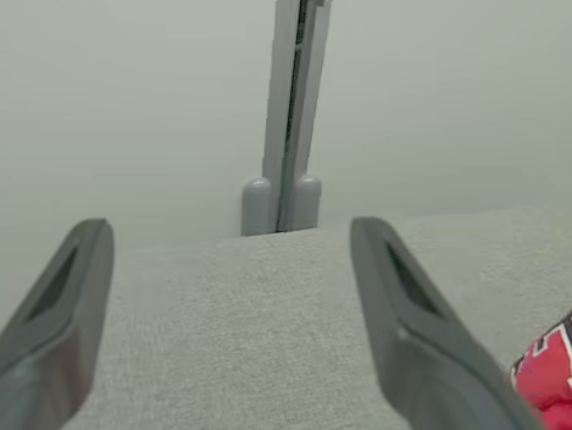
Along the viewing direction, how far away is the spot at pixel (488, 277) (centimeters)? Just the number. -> 44.3
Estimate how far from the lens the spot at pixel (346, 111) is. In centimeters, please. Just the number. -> 78.9
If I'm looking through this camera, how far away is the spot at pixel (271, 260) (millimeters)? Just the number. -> 450
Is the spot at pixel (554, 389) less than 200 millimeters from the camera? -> No.
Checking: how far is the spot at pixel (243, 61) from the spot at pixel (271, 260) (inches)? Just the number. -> 13.2
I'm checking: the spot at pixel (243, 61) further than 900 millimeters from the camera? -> No.
